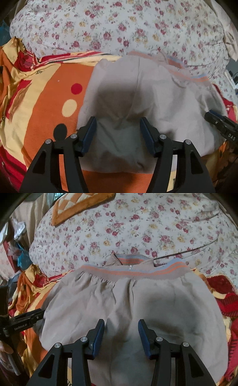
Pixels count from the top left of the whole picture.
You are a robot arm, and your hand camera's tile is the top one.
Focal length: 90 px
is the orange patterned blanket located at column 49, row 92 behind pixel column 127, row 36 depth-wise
no
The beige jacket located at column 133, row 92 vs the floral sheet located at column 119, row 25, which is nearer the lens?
the beige jacket
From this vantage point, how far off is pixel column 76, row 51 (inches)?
10.6 inches
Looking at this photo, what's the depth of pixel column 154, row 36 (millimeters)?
248 millimeters
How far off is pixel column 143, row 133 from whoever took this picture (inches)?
3.9 inches
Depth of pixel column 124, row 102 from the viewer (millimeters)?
137 millimeters
